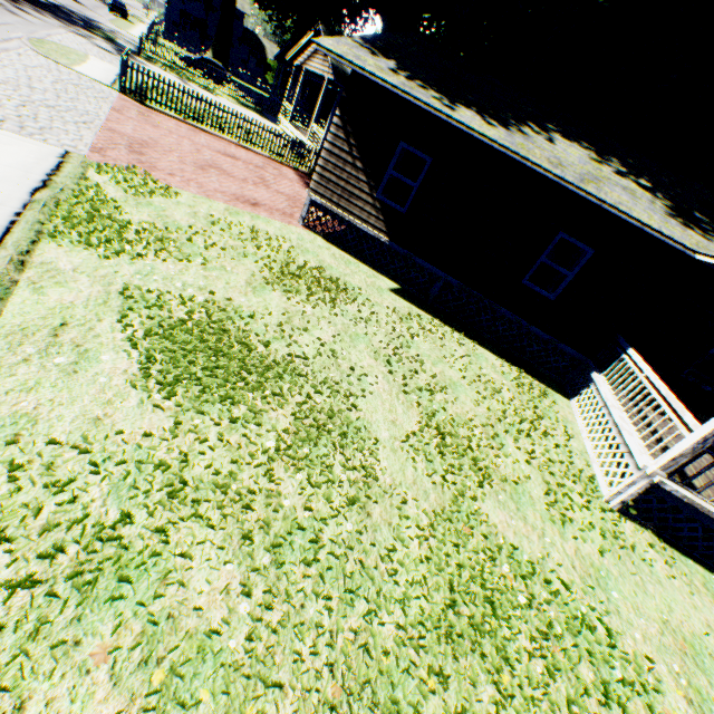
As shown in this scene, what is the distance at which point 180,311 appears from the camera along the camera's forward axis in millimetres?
5707

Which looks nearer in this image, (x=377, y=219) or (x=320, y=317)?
(x=320, y=317)

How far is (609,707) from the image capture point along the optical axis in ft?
12.3

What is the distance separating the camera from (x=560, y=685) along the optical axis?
147 inches

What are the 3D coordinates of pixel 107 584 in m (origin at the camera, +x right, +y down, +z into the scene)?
(-1.94, 1.76, 2.77)

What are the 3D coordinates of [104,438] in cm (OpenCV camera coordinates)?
(-256, 83, 362)

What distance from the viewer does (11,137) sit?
298 inches

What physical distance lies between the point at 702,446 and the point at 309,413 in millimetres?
6399

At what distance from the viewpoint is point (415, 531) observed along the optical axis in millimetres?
4434

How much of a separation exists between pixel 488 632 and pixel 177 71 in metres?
39.8

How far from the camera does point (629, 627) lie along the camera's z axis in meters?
4.75

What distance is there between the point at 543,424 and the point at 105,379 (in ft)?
27.6

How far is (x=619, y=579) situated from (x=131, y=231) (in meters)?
10.3

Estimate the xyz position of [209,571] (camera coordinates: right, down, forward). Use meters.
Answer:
(-1.30, 1.88, 3.13)

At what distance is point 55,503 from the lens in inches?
118

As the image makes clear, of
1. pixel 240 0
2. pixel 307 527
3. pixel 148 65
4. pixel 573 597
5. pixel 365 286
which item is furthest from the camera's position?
pixel 240 0

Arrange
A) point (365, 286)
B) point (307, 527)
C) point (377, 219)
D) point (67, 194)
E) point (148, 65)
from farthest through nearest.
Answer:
point (148, 65) → point (377, 219) → point (365, 286) → point (67, 194) → point (307, 527)

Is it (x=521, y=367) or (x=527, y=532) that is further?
(x=521, y=367)

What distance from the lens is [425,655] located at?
132 inches

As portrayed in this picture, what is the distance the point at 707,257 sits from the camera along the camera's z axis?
24.1ft

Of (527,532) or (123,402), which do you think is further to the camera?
(527,532)

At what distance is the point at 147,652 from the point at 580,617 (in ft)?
16.0

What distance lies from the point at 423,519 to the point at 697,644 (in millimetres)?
4441
